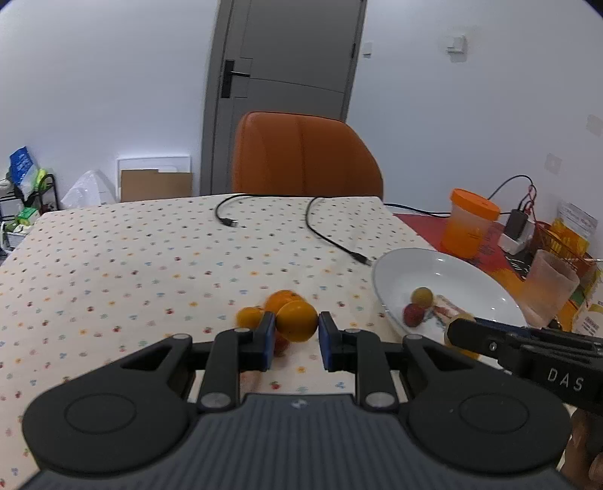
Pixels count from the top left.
### Tell me which of point (x=62, y=259) and point (x=412, y=182) sits nearer to the lens. Answer in a sentence.
Of point (x=62, y=259) and point (x=412, y=182), the shallower in depth is point (x=62, y=259).

### Give me the depth of point (x=213, y=120). Answer in a sentence.
The scene depth at point (x=213, y=120) is 142.8 centimeters.

### So how far away from us is point (x=123, y=312) in this picture? Answer in a sentence.
The camera sees point (x=123, y=312) at a depth of 23.1 centimeters.

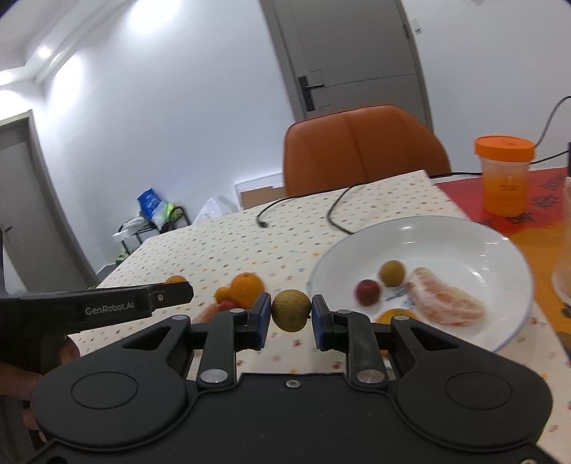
### Tell me which of point (x=122, y=128) and point (x=263, y=228) sits nearer to the lens. Answer in a sentence.
Of point (x=122, y=128) and point (x=263, y=228), the shallower in depth is point (x=263, y=228).

### Give me the depth of point (x=342, y=267). Answer in a sentence.
The scene depth at point (x=342, y=267) is 27.1 centimeters.

### So how far away from us is point (x=353, y=130) in this picture? Answer in a sentence.
The camera sees point (x=353, y=130) at a depth of 68.3 centimeters.

